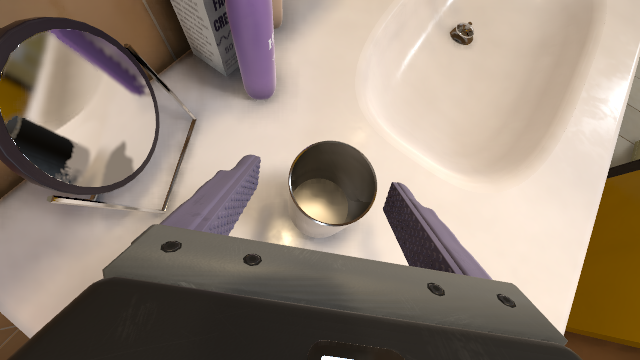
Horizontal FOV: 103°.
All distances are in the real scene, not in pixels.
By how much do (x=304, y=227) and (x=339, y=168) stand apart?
73 millimetres

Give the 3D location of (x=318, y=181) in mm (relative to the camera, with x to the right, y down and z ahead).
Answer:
(-2, 2, 314)

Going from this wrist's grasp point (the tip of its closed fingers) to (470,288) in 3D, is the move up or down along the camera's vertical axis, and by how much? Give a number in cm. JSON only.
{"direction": "down", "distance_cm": 2.8}

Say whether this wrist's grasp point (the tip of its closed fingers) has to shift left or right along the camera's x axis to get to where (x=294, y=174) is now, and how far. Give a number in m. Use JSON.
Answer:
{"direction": "left", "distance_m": 0.027}

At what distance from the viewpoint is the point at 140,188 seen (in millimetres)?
289

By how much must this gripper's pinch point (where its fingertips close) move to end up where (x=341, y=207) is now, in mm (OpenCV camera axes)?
(23, 30, 122)

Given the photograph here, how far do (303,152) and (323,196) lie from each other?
10.2cm

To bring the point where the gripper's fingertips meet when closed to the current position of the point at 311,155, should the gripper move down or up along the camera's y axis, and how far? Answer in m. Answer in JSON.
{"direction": "up", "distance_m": 0.026}

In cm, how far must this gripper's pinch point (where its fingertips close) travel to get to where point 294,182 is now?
8.9

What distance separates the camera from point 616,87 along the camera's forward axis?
1.450ft

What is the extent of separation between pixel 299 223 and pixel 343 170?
0.239 feet

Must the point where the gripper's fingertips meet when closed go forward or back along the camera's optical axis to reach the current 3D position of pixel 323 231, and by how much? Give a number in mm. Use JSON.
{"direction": "forward", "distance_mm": 51}

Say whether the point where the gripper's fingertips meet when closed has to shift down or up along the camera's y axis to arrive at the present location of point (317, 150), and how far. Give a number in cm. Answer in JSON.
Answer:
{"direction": "up", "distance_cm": 3.0}

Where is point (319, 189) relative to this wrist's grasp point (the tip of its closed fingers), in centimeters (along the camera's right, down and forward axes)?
(-0.4, 0.9, 12.5)

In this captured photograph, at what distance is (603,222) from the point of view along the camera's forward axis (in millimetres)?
1206

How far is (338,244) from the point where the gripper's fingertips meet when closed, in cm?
13.4

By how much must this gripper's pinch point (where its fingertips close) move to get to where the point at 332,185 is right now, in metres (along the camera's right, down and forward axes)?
(0.012, 0.004, 0.129)

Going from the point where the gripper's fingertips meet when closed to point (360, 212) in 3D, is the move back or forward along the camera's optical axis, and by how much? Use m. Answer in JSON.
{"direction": "forward", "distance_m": 0.046}

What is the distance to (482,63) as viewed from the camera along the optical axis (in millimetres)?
566

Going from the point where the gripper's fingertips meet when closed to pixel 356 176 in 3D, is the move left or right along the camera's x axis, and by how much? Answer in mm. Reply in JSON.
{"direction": "right", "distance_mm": 34}
